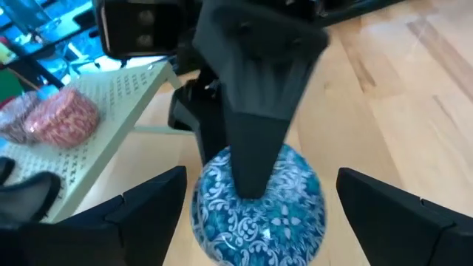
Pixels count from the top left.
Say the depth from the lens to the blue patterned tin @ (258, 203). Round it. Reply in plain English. 10 cm from the camera.
